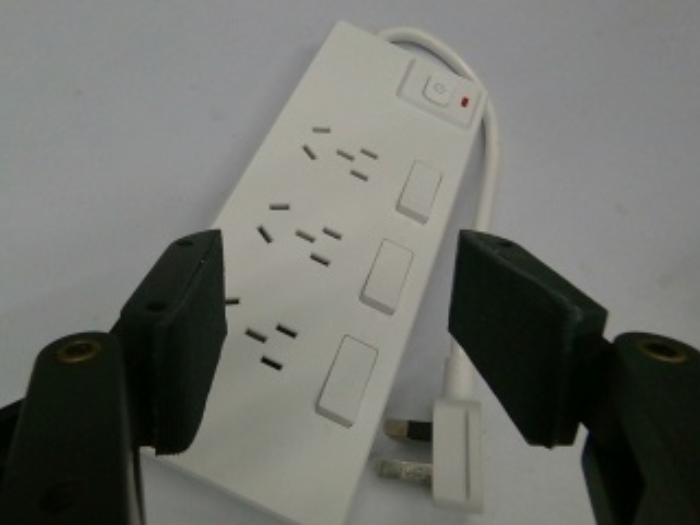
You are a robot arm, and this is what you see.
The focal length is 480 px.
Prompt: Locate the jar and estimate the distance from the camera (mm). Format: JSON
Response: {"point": null, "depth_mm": null}

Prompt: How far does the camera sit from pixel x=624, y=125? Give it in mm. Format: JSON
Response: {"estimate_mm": 295}

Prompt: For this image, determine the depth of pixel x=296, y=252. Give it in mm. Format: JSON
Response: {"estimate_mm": 180}

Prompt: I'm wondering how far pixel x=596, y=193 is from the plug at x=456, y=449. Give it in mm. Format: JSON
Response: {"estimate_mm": 175}

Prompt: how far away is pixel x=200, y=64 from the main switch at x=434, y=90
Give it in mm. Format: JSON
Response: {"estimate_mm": 117}

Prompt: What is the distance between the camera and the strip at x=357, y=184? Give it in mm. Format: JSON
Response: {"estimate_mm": 198}

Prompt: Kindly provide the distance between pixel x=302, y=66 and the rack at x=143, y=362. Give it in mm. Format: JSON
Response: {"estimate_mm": null}

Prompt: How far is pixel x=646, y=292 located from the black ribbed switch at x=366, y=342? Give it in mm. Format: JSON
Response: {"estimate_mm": null}

